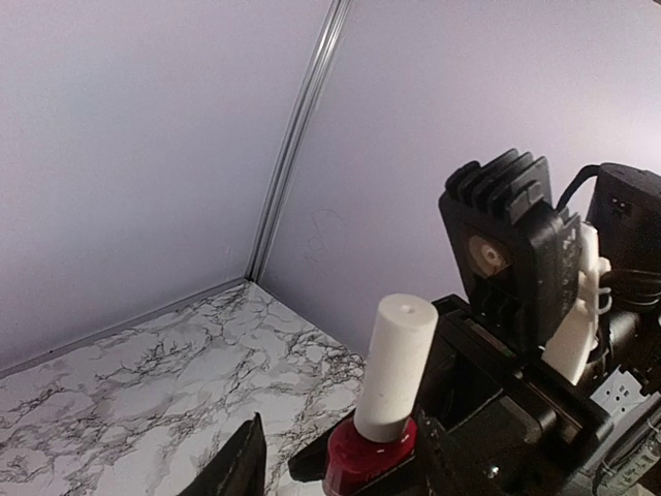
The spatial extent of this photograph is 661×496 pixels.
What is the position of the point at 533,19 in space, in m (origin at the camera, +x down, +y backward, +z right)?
(-0.434, -0.472, 0.362)

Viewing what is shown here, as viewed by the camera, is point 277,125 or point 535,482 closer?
point 535,482

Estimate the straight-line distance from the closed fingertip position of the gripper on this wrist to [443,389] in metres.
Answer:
0.060

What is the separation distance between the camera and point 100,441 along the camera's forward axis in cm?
36.2

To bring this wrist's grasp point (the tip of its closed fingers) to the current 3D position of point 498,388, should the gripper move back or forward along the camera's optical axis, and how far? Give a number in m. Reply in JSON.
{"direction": "forward", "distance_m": 0.019}

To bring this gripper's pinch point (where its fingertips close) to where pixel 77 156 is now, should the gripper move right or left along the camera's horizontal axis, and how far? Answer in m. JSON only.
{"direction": "left", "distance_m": 0.367}

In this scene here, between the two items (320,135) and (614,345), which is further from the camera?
(320,135)

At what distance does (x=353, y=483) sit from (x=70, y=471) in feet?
1.501

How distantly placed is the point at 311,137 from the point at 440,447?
29.82 inches

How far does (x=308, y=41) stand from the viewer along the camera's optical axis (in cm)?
65.0

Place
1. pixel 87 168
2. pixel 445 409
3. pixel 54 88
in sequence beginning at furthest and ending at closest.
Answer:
pixel 87 168, pixel 54 88, pixel 445 409

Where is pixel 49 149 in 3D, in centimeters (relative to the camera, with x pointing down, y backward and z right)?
(-14.1, -34.3, -38.6)

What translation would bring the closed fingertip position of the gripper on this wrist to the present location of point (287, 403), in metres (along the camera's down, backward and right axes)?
(0.204, -0.471, -0.086)

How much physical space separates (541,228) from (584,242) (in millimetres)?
26

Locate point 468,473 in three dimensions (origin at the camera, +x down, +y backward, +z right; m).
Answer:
(0.047, -0.061, 0.028)

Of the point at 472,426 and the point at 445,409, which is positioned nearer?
the point at 472,426

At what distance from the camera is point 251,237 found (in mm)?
842

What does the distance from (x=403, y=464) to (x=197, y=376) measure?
533mm

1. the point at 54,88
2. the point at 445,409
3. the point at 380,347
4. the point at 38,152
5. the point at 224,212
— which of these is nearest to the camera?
the point at 380,347

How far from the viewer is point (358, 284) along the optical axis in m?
0.772

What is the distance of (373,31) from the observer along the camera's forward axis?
633 millimetres

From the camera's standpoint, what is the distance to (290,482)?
0.429 meters

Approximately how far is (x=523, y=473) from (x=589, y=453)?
0.027m

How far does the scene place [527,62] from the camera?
0.503m

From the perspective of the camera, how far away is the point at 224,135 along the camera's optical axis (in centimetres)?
61.2

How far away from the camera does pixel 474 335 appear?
0.137m

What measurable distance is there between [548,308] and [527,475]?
0.073 m
